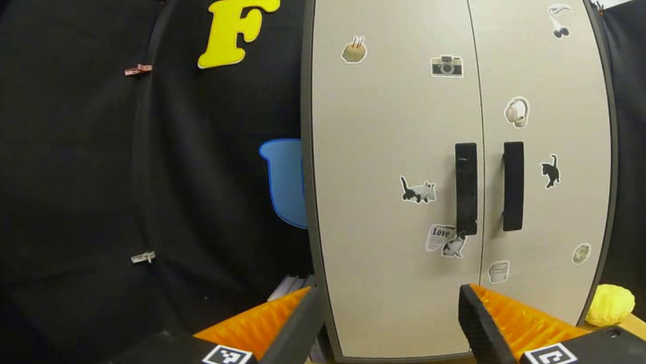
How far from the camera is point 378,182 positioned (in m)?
0.42

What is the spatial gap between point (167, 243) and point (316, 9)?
92.5 centimetres

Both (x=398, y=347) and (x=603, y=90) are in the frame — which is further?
(x=398, y=347)

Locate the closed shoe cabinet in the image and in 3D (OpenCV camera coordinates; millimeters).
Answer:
(460, 143), at (195, -63, 381)

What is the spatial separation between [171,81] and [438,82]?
33.58 inches

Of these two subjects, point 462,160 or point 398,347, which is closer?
point 462,160

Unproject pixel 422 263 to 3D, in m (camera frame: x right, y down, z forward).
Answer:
(0.150, 0.149, 0.426)

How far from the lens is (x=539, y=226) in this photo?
0.37 metres

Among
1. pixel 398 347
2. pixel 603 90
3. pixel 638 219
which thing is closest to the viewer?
pixel 603 90

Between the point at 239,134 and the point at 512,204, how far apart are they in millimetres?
761

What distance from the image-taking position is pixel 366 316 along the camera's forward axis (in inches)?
18.46

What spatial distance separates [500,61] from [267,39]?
0.70 m

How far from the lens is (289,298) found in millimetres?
144

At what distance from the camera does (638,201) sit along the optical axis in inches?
21.98

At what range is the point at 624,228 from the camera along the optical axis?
586 millimetres

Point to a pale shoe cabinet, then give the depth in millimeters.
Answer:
(391,187), 414 millimeters

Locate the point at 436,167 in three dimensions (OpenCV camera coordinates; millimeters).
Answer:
(162, -23, 394)

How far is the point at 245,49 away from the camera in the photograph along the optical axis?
31.91 inches

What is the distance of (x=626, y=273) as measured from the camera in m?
0.59
